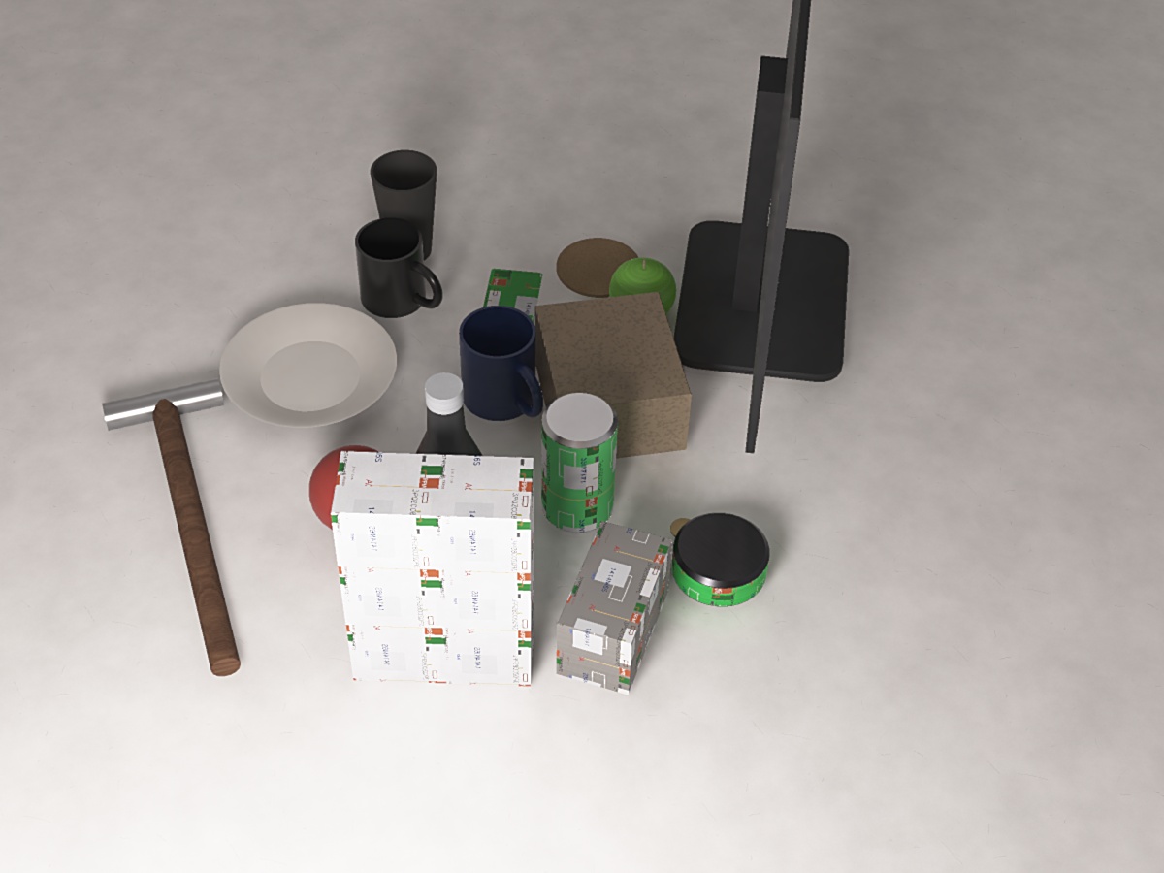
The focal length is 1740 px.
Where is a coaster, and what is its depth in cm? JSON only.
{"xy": [592, 265], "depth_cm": 181.6}
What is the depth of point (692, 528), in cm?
153.8
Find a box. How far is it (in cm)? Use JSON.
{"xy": [613, 607], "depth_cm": 143.0}
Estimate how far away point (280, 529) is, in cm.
157.3
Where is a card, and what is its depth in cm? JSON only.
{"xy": [514, 290], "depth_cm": 179.3}
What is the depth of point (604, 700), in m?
1.46
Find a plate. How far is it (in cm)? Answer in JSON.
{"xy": [307, 365], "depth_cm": 170.9}
